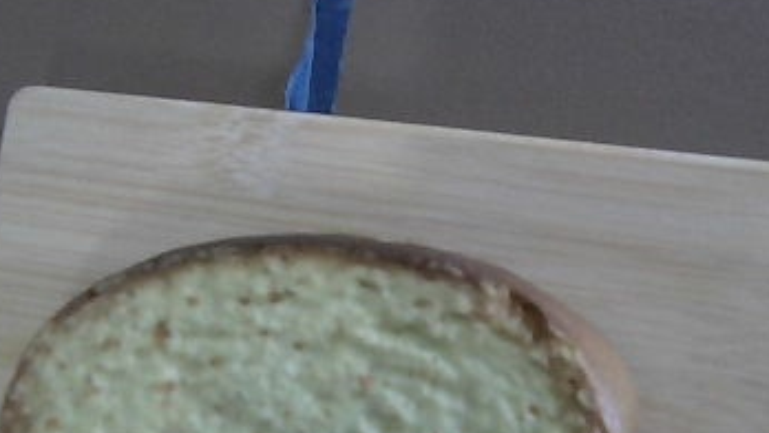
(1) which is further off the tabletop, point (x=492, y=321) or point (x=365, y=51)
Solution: point (x=492, y=321)
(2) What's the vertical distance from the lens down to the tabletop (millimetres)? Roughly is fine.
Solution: about 189 mm
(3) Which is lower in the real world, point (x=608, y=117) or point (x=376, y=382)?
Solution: point (x=608, y=117)
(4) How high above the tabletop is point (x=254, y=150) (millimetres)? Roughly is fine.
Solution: about 15 mm
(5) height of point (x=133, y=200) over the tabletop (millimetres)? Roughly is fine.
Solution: about 15 mm
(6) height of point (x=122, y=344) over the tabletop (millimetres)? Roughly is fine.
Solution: about 35 mm
